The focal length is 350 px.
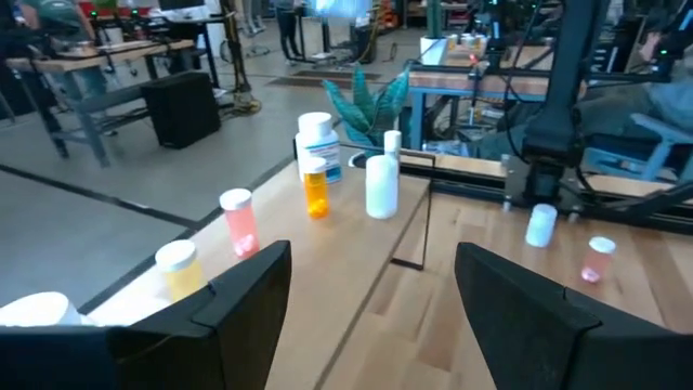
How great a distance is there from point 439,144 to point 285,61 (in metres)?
4.683

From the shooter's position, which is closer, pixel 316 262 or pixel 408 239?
pixel 316 262

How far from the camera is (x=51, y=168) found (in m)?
3.010

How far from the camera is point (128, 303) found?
11.40 inches

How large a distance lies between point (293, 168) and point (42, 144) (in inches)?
168.03

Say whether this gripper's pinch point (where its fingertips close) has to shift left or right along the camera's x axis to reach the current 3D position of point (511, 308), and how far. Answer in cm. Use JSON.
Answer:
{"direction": "right", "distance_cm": 2.6}

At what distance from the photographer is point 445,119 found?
277.2cm

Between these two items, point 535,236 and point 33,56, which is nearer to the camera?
point 535,236

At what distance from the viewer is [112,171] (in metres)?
2.915

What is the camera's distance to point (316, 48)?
601.0 centimetres

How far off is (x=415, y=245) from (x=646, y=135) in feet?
5.305

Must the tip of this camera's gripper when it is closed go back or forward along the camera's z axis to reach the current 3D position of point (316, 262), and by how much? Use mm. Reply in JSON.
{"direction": "forward", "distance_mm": 212}

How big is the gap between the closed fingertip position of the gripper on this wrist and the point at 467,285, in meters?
0.026

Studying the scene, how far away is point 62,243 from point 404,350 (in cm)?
243.4

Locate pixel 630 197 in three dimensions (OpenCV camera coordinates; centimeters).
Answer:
(49.5, 0.0, 60.8)

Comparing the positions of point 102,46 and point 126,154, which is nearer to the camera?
point 102,46

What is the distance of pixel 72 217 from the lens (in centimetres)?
232.1

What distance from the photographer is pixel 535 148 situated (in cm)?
59.8

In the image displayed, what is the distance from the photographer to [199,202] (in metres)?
2.413

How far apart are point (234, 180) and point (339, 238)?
2479 millimetres

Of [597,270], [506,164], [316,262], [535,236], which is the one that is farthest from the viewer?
[506,164]

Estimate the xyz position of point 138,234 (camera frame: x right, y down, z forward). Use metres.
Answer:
(-1.276, 0.222, 2.111)

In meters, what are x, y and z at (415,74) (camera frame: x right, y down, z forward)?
(0.329, -0.612, 1.732)

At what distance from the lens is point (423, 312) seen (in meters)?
0.451

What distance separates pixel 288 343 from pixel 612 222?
606 millimetres

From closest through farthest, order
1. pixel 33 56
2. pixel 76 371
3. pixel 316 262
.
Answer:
pixel 76 371 < pixel 316 262 < pixel 33 56

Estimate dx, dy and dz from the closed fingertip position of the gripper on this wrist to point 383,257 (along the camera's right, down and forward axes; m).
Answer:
(0.022, 0.036, 0.214)
